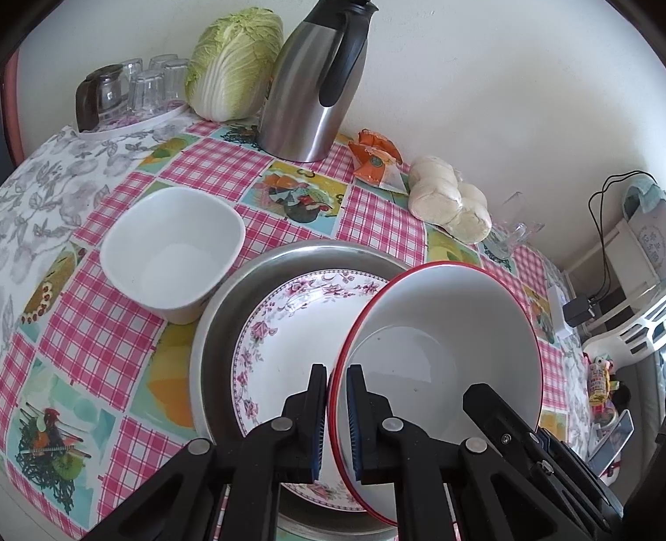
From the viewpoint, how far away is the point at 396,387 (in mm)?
138

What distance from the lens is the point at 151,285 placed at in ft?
0.68

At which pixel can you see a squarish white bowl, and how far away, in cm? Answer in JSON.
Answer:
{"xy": [170, 250], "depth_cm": 23.2}

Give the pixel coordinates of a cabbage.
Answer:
[232,61]

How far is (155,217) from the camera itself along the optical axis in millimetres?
203

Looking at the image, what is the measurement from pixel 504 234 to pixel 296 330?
40.1 cm

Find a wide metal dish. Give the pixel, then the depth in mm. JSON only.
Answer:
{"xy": [215, 324], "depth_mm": 159}

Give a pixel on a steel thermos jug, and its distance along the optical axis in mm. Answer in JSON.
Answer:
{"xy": [316, 79], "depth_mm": 286}

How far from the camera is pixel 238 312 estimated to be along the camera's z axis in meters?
0.17

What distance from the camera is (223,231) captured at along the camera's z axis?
216 millimetres

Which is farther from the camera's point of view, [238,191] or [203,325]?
[238,191]

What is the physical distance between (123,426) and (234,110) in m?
0.45

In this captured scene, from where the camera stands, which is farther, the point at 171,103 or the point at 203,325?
the point at 171,103

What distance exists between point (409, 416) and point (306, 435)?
88 millimetres

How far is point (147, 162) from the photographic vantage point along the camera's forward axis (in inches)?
11.48

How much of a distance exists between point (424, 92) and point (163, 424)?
62.3 cm

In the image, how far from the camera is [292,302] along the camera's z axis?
0.20m

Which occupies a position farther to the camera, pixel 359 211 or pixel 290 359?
pixel 359 211

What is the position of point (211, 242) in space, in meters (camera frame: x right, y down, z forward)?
(-0.113, -0.028, 0.233)

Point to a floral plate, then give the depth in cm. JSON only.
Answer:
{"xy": [294, 324], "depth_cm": 20.1}

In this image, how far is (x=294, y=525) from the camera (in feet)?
0.32

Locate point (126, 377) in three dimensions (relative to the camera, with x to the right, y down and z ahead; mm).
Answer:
(-168, 81, 158)
